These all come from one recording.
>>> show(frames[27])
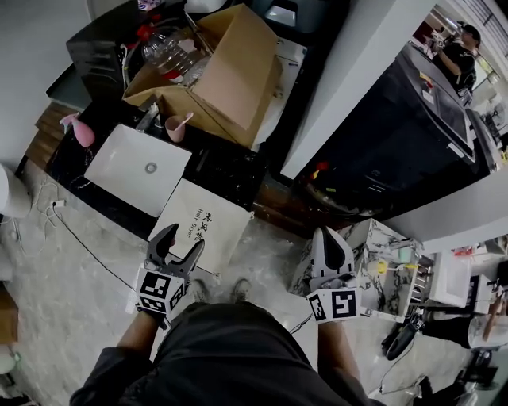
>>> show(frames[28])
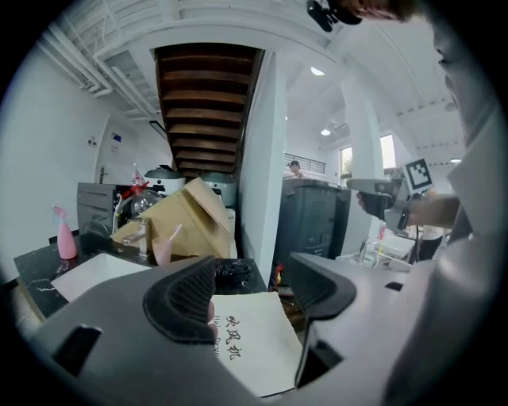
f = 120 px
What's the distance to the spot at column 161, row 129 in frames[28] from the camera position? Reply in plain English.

The spot at column 161, row 129 in frames[28] sits 2.26 metres from the camera.

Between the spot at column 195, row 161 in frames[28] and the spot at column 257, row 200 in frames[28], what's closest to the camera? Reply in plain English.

Of the spot at column 195, row 161 in frames[28] and the spot at column 257, row 200 in frames[28], nearest the camera position is the spot at column 257, row 200 in frames[28].

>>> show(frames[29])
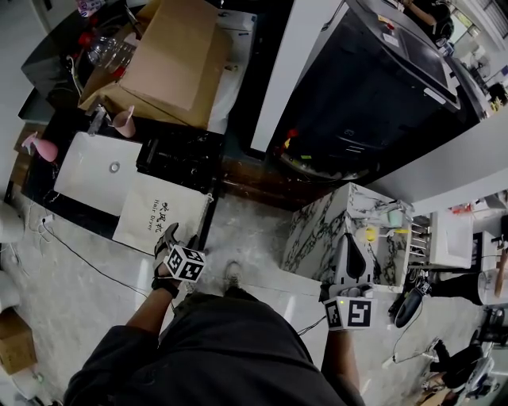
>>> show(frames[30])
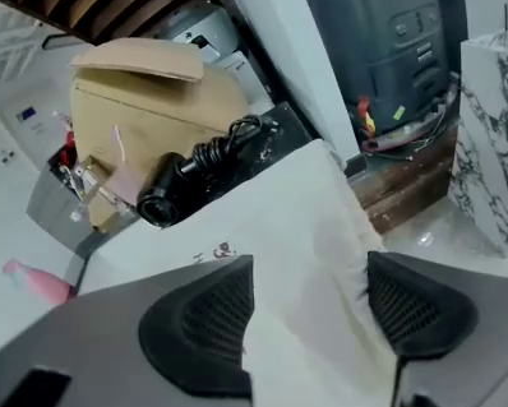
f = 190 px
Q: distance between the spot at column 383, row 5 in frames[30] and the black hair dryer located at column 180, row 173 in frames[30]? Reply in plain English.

Going straight from the spot at column 383, row 5 in frames[30] to the black hair dryer located at column 180, row 173 in frames[30] covers 0.79 metres.

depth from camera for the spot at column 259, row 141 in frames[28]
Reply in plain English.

Looking through the camera, the spot at column 259, row 141 in frames[28] is about 1.12 metres away.

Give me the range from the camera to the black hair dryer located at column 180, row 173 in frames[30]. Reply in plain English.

The distance between the lens and the black hair dryer located at column 180, row 173 in frames[30] is 0.32 metres.

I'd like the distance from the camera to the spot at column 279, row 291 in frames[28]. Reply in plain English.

The spot at column 279, row 291 in frames[28] is at a depth of 0.81 metres.

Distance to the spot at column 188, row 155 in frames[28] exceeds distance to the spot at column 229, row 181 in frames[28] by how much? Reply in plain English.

From the camera, the spot at column 188, row 155 in frames[28] is more distant than the spot at column 229, row 181 in frames[28] by 0.55 metres.

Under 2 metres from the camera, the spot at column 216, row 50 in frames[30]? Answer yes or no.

yes

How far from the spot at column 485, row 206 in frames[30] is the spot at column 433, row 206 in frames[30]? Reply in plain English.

The spot at column 485, row 206 in frames[30] lies at a distance from the spot at column 433, row 206 in frames[30] of about 0.30 metres.

